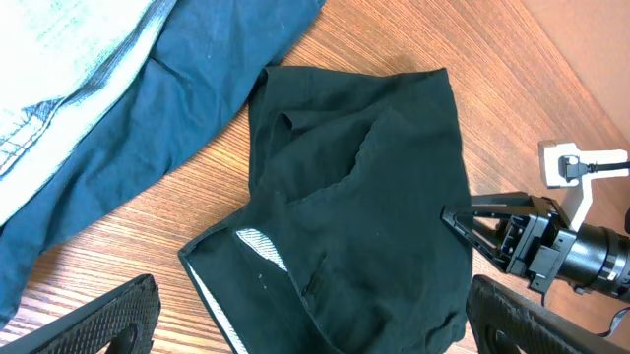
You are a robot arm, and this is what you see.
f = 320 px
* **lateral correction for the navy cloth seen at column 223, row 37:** left by 6.7 centimeters
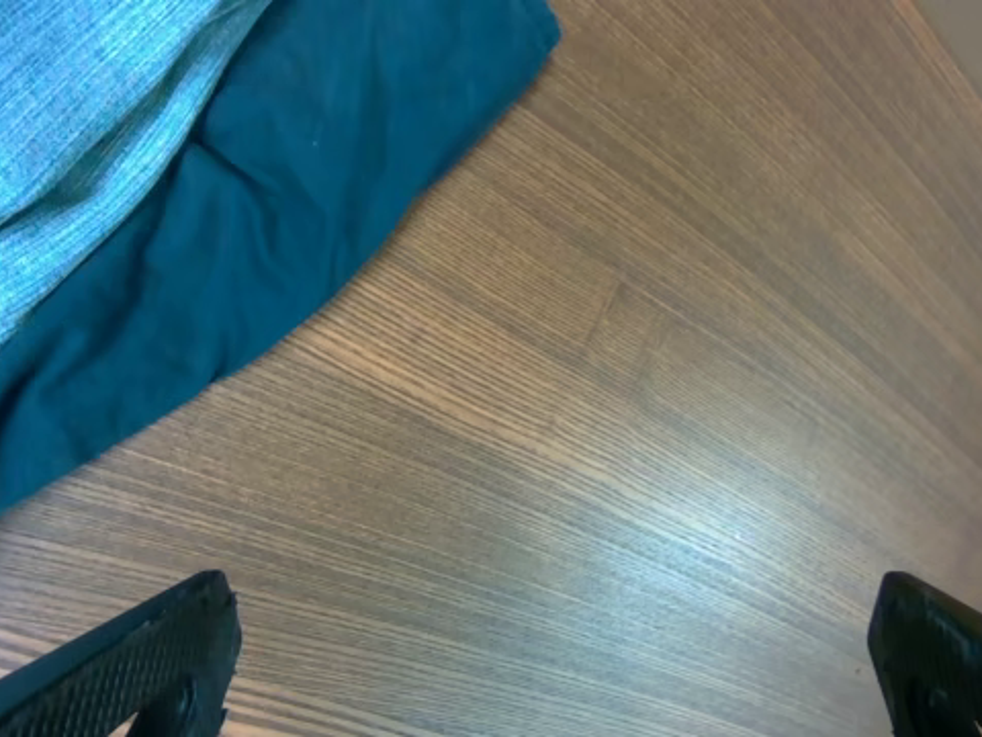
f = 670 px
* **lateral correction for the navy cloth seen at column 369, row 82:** left by 6.9 centimeters
